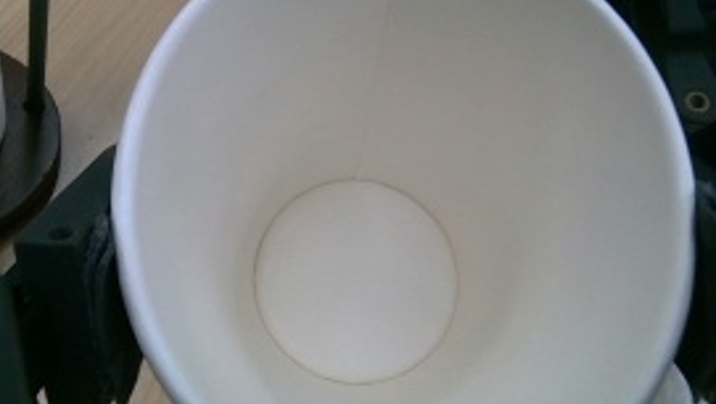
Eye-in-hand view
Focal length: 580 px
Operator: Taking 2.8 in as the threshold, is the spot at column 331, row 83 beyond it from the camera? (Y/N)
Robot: Y
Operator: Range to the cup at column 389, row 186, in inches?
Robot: 4.6 in
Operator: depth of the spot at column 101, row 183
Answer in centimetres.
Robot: 7.2 cm
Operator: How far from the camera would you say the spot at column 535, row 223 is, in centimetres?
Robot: 9.2 cm
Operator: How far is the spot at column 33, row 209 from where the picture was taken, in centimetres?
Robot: 21.9 cm
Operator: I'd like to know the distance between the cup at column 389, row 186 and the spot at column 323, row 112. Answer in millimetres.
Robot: 26 mm
